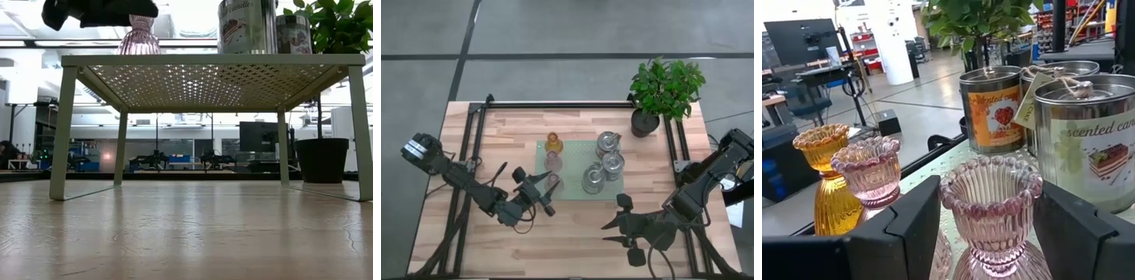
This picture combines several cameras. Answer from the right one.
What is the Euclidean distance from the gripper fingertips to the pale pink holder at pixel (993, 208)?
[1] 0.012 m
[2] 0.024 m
2

